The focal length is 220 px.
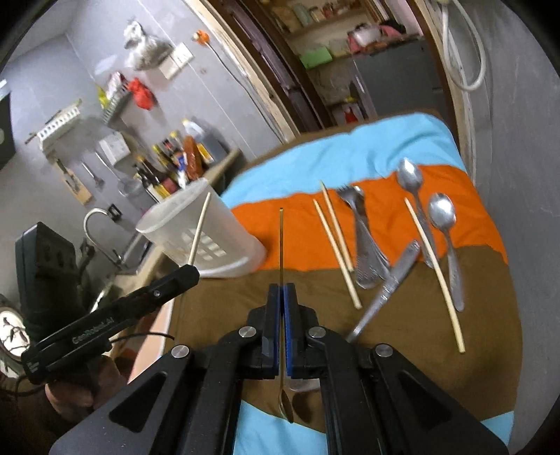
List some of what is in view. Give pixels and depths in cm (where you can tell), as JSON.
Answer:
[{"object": "tap", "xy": [87, 223]}, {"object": "striped cloth", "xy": [308, 230], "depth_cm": 28.5}, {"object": "spoon", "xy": [280, 245]}, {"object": "loose steel utensil", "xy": [389, 286], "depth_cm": 17.1}, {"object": "basket", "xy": [209, 241], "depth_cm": 25.8}]

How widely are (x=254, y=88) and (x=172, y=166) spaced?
1.809 feet

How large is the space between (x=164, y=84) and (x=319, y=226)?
94.7 centimetres

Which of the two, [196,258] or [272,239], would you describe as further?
[272,239]

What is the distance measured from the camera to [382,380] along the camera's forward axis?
5.1 cm

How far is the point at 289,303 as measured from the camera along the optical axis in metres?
0.099

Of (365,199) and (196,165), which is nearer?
(365,199)

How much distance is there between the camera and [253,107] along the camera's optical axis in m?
0.727

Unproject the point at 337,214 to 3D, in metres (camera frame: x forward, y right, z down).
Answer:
(0.279, 0.079, -0.027)

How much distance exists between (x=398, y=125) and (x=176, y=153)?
960 mm

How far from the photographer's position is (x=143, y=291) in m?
0.117

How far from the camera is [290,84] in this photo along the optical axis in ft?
3.820

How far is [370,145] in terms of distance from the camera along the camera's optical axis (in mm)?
325

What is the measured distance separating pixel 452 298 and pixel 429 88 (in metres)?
1.148

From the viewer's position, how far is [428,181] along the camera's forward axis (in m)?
0.228

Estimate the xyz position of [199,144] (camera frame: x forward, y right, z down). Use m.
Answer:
(0.800, -0.327, -0.371)

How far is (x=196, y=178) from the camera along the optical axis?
855 mm

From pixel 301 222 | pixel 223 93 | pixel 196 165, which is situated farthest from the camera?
pixel 196 165
